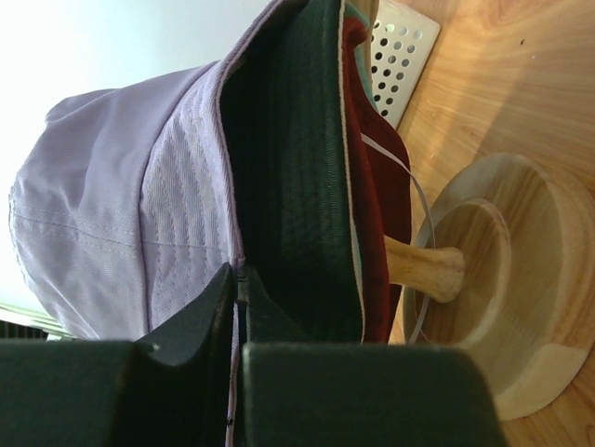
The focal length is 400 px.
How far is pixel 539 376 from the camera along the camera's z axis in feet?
0.596

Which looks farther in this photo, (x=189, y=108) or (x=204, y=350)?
(x=189, y=108)

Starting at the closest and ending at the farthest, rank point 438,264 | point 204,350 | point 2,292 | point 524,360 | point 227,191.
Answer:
point 204,350 → point 227,191 → point 524,360 → point 438,264 → point 2,292

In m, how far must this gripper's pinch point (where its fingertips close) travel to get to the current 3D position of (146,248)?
0.038

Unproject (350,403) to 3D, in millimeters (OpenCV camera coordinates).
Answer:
(4, 14, 32)

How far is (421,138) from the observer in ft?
1.395

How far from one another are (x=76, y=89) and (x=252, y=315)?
2.863 ft

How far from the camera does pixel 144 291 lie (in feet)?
0.503

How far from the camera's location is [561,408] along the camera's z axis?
7.55 inches

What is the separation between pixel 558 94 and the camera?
0.803 ft

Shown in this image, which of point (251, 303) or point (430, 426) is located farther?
point (251, 303)

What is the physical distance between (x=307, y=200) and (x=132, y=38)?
77.9 centimetres

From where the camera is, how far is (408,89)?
477mm

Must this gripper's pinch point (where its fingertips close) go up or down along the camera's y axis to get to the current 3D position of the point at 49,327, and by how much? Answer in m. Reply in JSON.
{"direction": "down", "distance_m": 0.258}

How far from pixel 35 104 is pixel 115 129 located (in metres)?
0.816

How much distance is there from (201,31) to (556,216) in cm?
73.3

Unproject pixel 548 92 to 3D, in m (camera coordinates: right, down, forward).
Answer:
(0.148, -0.078, 0.252)

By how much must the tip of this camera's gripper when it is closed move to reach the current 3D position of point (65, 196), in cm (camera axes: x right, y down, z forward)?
(-7.6, -3.0, 1.1)

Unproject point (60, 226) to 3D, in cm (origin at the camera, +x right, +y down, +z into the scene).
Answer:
(-10.0, 0.1, 15.9)

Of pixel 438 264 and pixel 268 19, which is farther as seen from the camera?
pixel 438 264

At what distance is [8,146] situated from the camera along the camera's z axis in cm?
82.1

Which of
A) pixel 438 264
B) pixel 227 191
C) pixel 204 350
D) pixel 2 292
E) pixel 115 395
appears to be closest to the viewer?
pixel 115 395

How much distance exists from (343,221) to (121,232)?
0.085m

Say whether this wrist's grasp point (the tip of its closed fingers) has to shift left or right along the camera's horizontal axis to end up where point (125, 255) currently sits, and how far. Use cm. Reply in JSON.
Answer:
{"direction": "left", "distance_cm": 4.6}

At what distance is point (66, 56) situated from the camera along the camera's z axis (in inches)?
29.67

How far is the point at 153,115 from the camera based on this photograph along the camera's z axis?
155mm

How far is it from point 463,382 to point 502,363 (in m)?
0.186
